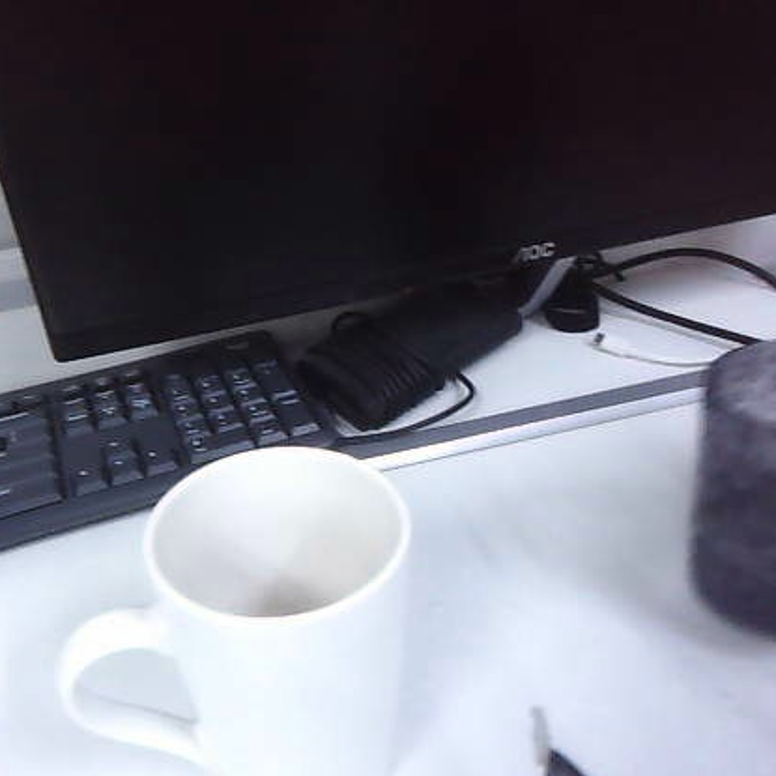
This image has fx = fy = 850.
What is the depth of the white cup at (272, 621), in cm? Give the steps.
Physical span ≈ 12.6 cm
Opposite edges: (199, 763), (356, 462)
Span in pixels = √((356 - 199)² + (763 - 462)²) = 339 px
Distance from the camera = focal length × physical span / span in pixels = 850 × 12.6 / 339 = 31.6 cm
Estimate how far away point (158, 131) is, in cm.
39.5
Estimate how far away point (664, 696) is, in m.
0.35
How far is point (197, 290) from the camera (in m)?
0.45
